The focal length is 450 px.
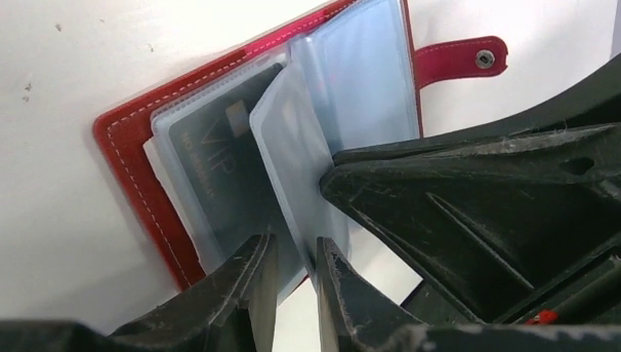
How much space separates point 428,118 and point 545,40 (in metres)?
0.202

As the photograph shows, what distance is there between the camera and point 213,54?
15.0cm

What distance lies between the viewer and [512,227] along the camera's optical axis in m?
0.147

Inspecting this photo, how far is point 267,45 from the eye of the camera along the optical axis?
0.165m

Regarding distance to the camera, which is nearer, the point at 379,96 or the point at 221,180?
the point at 221,180

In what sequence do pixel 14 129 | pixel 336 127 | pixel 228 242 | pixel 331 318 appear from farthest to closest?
pixel 336 127 → pixel 228 242 → pixel 14 129 → pixel 331 318

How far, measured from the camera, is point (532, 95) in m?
0.392

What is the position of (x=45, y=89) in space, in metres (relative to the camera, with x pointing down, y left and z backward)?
(-0.022, 0.068, -0.115)

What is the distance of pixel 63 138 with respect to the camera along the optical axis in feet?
0.392

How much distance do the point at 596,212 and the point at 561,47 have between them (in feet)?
1.142

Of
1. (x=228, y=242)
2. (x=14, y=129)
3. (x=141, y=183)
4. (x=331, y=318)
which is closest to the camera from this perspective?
(x=331, y=318)

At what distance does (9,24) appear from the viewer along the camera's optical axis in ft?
0.350

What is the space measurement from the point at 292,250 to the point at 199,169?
6.0 centimetres

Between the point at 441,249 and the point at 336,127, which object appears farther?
the point at 336,127

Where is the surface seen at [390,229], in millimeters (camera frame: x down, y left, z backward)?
(19, -28, -156)

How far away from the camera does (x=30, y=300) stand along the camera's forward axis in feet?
0.395

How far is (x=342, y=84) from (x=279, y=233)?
66 mm

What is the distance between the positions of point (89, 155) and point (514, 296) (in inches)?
5.66

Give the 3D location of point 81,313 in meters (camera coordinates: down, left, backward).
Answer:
(0.042, 0.069, -0.132)

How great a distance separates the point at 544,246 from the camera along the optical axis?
5.75 inches

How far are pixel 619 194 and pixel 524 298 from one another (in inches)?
1.75

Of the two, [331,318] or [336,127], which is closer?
[331,318]

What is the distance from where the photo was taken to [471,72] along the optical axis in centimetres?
22.7
